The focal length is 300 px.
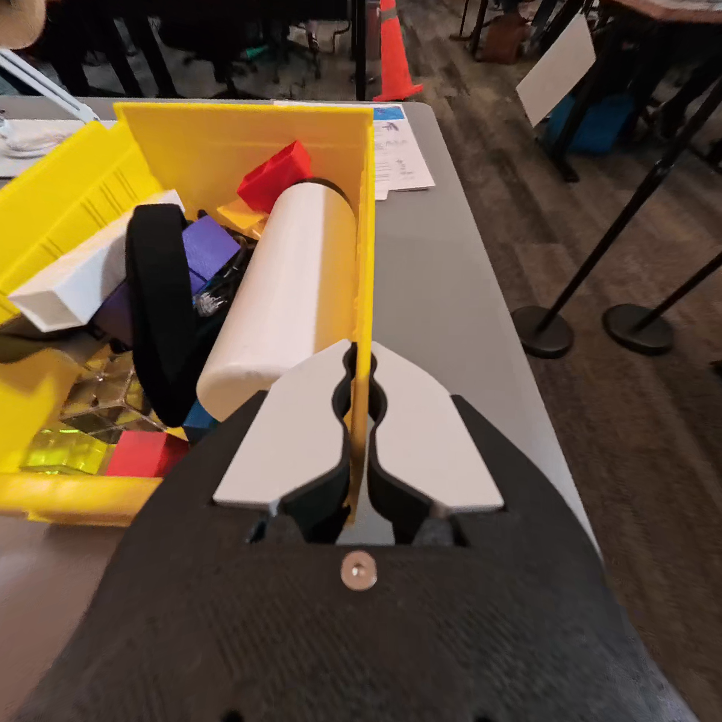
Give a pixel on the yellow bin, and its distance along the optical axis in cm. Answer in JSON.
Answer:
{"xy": [365, 234], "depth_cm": 16.5}

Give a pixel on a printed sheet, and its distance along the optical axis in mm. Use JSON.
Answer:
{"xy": [398, 156], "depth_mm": 419}

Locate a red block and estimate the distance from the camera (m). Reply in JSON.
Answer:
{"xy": [279, 176], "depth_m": 0.251}

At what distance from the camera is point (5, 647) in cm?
14.3

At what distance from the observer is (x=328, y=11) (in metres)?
1.242

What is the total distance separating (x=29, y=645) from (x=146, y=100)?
0.726 m

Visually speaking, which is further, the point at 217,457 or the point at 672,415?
the point at 672,415

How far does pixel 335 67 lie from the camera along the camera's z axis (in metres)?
2.943

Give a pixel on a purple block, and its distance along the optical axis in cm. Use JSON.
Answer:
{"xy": [209, 246], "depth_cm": 18.1}

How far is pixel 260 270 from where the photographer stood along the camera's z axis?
16.6 cm

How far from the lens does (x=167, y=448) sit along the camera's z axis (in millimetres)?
166

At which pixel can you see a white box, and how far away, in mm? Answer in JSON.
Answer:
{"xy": [78, 281], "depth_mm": 148}

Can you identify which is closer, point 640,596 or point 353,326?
point 353,326

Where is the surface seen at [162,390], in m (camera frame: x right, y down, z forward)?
(-0.104, 0.015, 0.158)

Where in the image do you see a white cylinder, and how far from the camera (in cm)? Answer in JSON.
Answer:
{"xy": [289, 289], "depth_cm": 15.6}

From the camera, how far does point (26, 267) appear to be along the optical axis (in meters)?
0.176

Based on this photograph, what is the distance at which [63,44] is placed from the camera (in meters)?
1.424

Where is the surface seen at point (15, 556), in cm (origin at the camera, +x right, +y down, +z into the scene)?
(-18.5, 10.5, 16.2)

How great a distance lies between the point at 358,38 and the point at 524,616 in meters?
2.091

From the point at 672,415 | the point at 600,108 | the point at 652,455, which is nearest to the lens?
the point at 652,455

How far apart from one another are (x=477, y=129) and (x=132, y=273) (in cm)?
279.3

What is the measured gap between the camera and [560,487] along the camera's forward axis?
0.185m

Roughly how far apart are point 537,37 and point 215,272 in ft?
16.552
